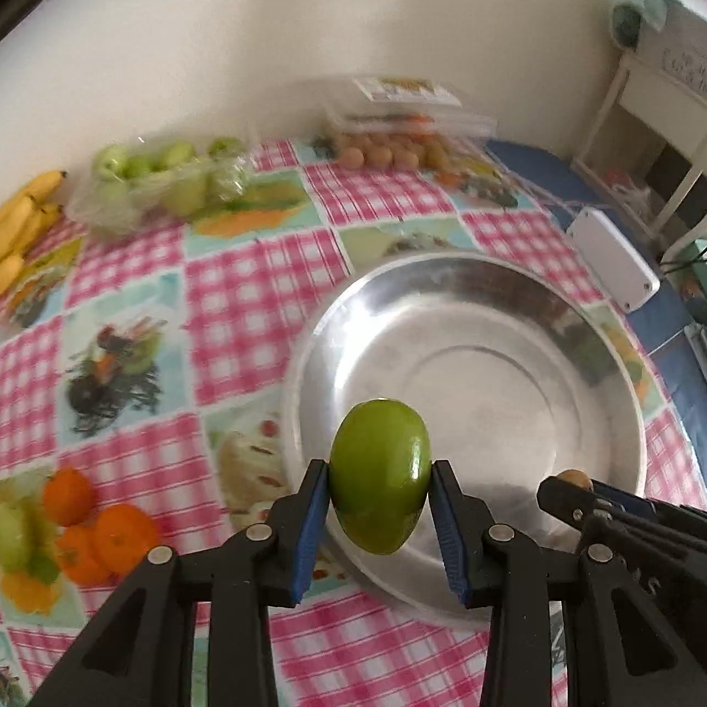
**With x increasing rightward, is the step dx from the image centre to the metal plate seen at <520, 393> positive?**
Yes.

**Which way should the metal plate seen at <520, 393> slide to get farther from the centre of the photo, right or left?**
Right.

